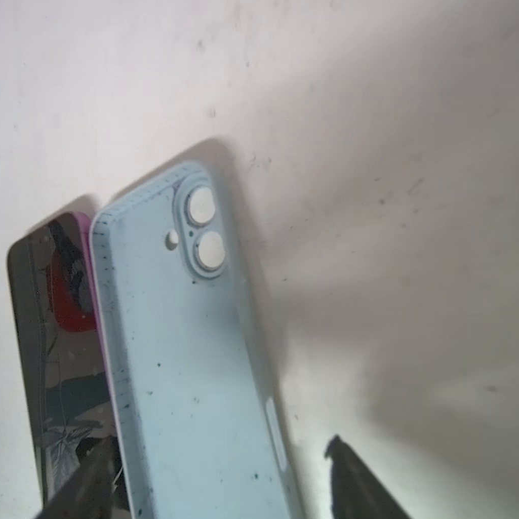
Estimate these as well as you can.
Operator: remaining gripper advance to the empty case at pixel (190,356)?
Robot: approximately 47 mm
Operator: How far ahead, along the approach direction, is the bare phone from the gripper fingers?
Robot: approximately 80 mm
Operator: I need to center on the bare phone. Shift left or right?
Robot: left
